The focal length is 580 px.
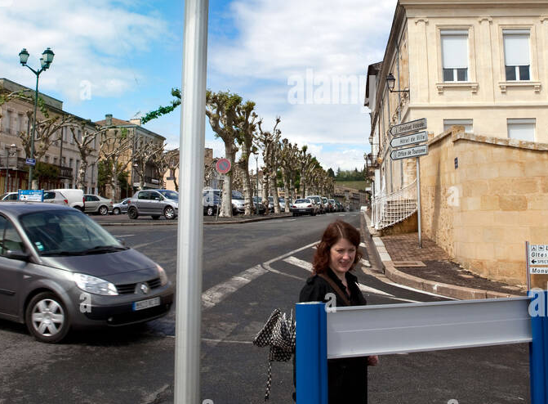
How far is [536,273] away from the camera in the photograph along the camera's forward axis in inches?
420

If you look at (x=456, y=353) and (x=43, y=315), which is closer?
(x=456, y=353)

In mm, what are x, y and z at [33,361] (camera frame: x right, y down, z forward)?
(-2351, 1533, 6276)

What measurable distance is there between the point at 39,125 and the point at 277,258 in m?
48.1

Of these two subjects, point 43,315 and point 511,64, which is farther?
point 511,64

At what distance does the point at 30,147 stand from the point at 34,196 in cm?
1002

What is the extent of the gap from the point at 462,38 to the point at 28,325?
2166 cm

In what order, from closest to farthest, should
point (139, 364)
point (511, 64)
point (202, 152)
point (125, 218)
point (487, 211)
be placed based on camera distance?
1. point (202, 152)
2. point (139, 364)
3. point (487, 211)
4. point (511, 64)
5. point (125, 218)

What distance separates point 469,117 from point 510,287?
546 inches

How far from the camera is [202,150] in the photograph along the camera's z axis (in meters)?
1.79

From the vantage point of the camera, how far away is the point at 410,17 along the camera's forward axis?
938 inches

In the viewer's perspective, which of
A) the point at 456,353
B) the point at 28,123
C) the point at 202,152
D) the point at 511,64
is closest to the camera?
the point at 202,152

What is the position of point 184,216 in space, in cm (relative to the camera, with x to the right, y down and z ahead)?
(-26, 4, 175)

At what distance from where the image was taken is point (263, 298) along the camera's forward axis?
9816 millimetres

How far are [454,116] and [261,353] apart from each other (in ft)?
63.3

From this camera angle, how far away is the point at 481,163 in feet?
40.3

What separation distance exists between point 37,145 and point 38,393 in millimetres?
56706

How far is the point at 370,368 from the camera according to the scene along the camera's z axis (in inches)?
110

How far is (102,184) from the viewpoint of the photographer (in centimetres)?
7611

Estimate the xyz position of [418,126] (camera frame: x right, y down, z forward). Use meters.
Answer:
(3.93, -2.05, 15.39)

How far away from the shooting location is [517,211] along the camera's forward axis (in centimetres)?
1145

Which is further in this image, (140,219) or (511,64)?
(140,219)

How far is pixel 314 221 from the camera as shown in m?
35.3
